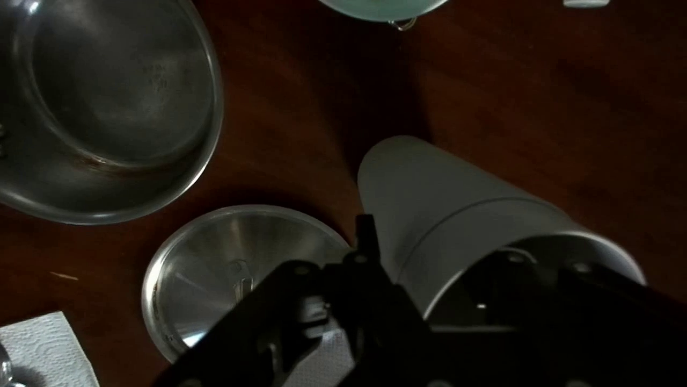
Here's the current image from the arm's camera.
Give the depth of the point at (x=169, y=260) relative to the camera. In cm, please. 32.3 centimeters
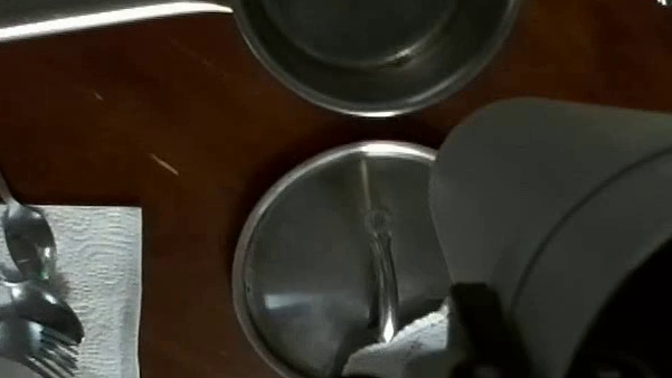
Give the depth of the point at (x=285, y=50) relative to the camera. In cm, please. 47.3 centimeters
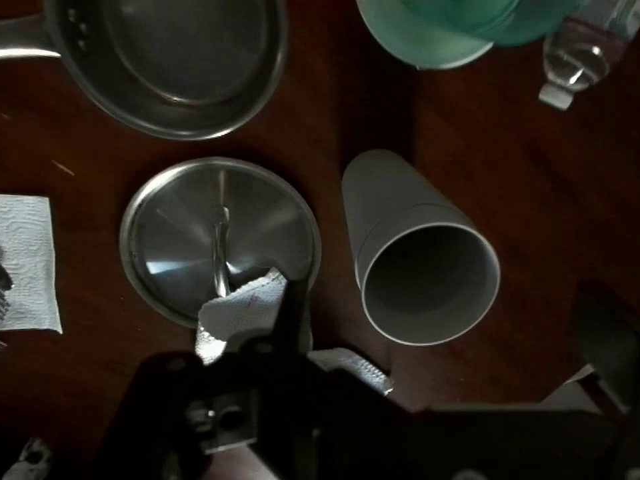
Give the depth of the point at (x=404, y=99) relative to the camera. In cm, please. 45.2 centimeters
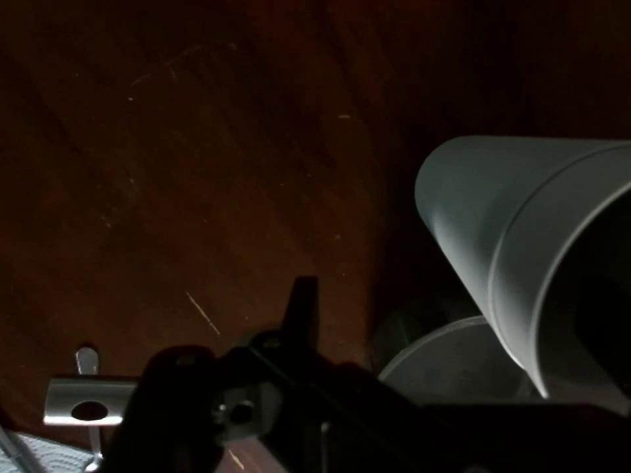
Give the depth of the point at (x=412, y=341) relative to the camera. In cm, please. 27.3 centimeters
